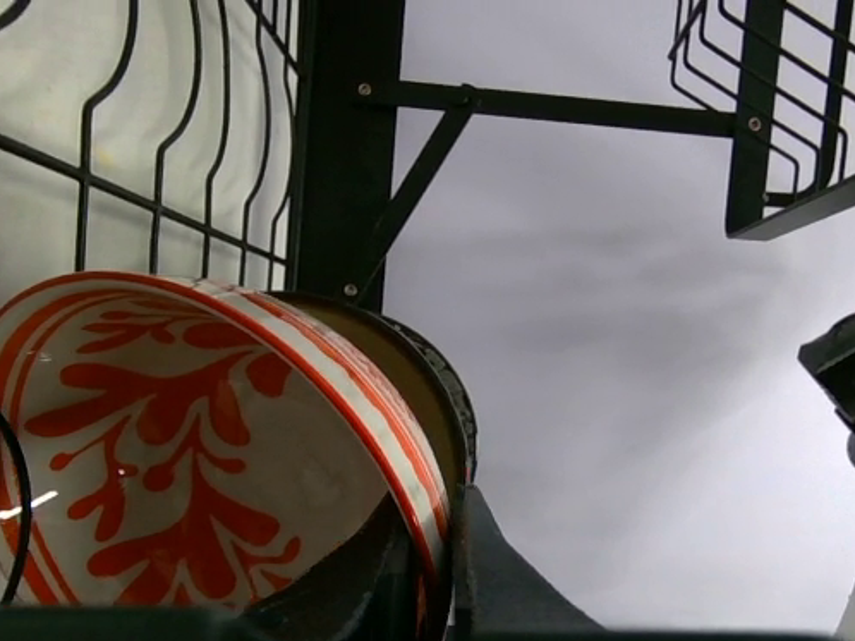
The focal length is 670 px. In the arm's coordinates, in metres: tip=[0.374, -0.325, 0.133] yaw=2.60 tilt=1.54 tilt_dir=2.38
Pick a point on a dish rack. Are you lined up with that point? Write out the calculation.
Dish rack: at (292, 85)
Spot straight below the gripper: (90, 480)
Offset right in the image: about 0.217 m
Offset up in the image: about -0.062 m (measured parallel to the ground, though from here the point appears above the landing spot)
Image right, in the arm's axes = (cos(yaw), sin(yaw)) = (cos(2.60), sin(2.60)) = (-0.857, 0.516)
Image up, in the arm's axes = (-sin(yaw), cos(yaw)) = (-0.516, -0.857)
Move = offset right * image right + offset up * image up = 0.217 * (-0.857, 0.516) + (-0.062) * (-0.516, -0.857) = (-0.154, 0.165) m
Target = tip + move = (0.374, -0.325) + (-0.154, 0.165) = (0.220, -0.160) m
Length of the move = sqrt((-0.154)^2 + 0.165^2) = 0.226 m
Lined up (within 0.02 m)? 0.226 >= 0.02, so no
